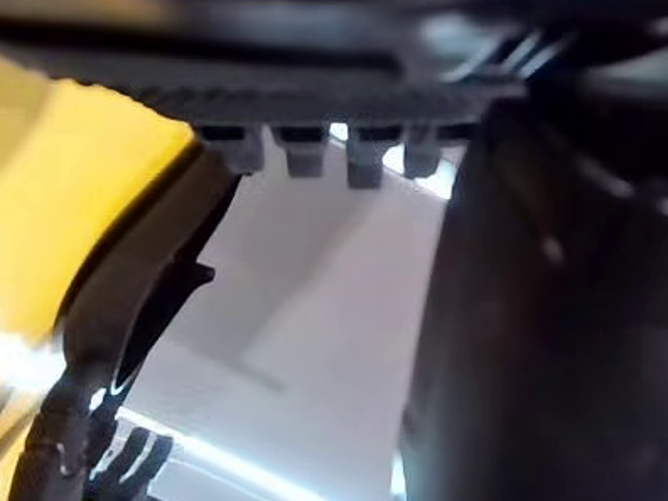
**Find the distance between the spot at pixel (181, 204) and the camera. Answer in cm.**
24.1cm

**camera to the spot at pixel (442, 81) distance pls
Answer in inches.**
2.4in

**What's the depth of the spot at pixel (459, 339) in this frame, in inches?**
2.6in

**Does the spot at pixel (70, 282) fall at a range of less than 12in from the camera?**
yes

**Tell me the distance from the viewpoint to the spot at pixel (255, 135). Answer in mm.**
101mm

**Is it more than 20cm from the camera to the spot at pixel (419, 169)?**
no

